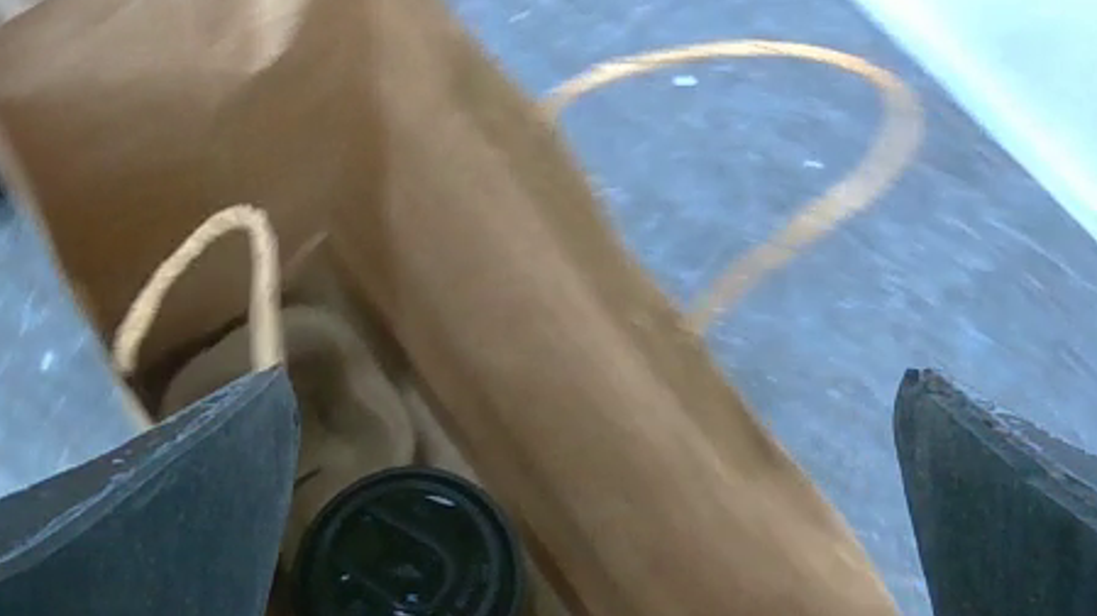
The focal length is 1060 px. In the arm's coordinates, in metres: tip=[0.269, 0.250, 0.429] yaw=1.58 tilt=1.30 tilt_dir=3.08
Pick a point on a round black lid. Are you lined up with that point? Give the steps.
Round black lid: pixel (406, 563)
Going straight down, the gripper lands at: (427, 601)
Offset right in the picture ≈ -0.009 m
Offset up in the picture ≈ 0.014 m
Picture right, in the arm's axes = (cos(yaw), sin(yaw)) = (cos(1.58), sin(1.58)) = (-0.009, 1.000)
Picture up, in the arm's axes = (-sin(yaw), cos(yaw)) = (-1.000, -0.009)
Move = offset right · picture right + offset up · picture up = -0.009 · (-0.009, 1.000) + 0.014 · (-1.000, -0.009) = (-0.014, -0.009) m
Target = tip + move = (0.269, 0.250) + (-0.014, -0.009) = (0.255, 0.241) m
Distance to move = √((-0.014)² + (-0.009)²) = 0.017 m
Lined up (within 0.02 m)? 0.017 < 0.02, so yes
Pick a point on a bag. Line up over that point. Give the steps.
Bag: pixel (255, 74)
Going straight down, the gripper lands at: (427, 601)
Offset right in the picture ≈ -0.073 m
Offset up in the picture ≈ 0.144 m
Picture right, in the arm's axes = (cos(yaw), sin(yaw)) = (cos(1.58), sin(1.58)) = (-0.009, 1.000)
Picture up, in the arm's axes = (-sin(yaw), cos(yaw)) = (-1.000, -0.009)
Move = offset right · picture right + offset up · picture up = -0.073 · (-0.009, 1.000) + 0.144 · (-1.000, -0.009) = (-0.143, -0.074) m
Target = tip + move = (0.269, 0.250) + (-0.143, -0.074) = (0.126, 0.176) m
Distance to move = √((-0.143)² + (-0.074)²) = 0.161 m
Lined up to begin with (within 0.02 m)? 0.161 ≥ 0.02, so no
